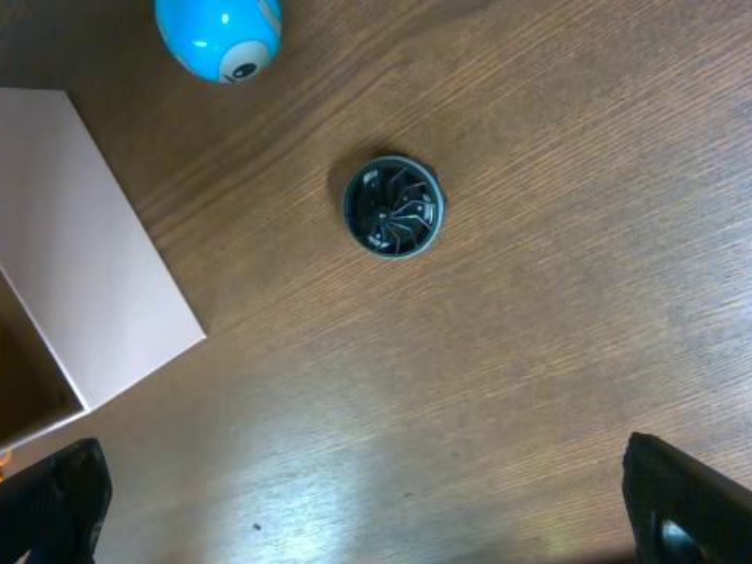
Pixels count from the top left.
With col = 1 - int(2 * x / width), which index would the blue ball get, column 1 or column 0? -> column 1
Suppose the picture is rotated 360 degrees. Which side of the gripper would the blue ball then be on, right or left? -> left
